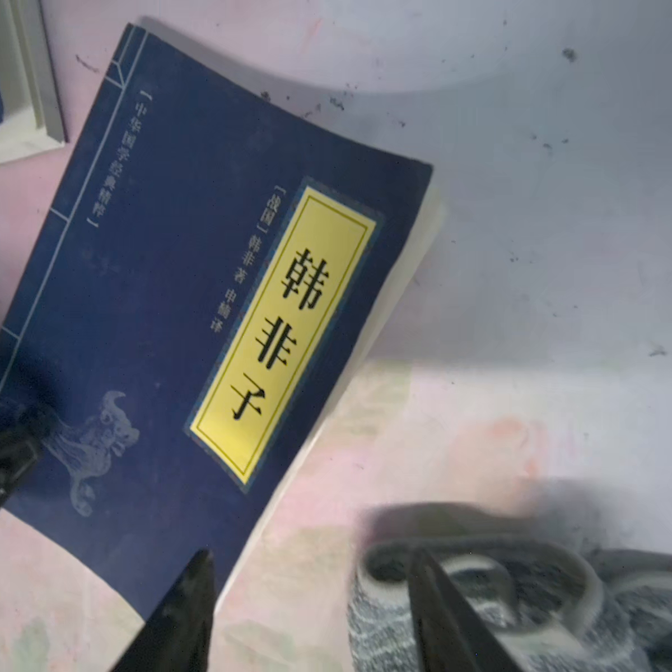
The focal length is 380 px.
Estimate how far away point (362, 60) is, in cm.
13.5
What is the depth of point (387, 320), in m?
0.150
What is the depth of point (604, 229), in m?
0.138
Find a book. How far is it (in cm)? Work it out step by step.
Pixel: (235, 234)
Edge pixels: (76, 556), (288, 113)
Apparent span = √((288 − 76)² + (556 − 113)²) = 491 px
Actual span ≈ 19.7 cm
Distance from the camera = focal length × actual span / apparent span = 380 × 19.7 / 491 = 15.2 cm
